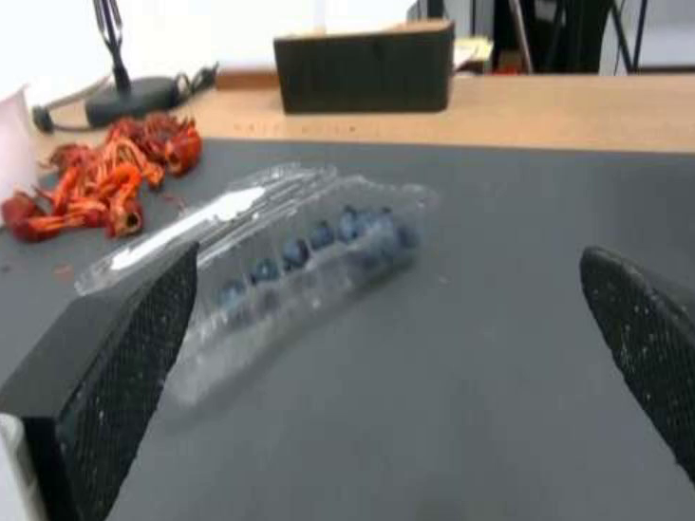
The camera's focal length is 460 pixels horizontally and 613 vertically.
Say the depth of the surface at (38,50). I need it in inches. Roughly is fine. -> 37 inches.
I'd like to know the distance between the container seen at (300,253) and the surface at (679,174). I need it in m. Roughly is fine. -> 0.34 meters.
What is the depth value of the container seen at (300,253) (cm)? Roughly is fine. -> 32 centimeters.
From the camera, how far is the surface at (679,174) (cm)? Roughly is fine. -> 40 centimeters.
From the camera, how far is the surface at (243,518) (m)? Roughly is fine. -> 0.20 meters.
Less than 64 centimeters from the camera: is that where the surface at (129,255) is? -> Yes.
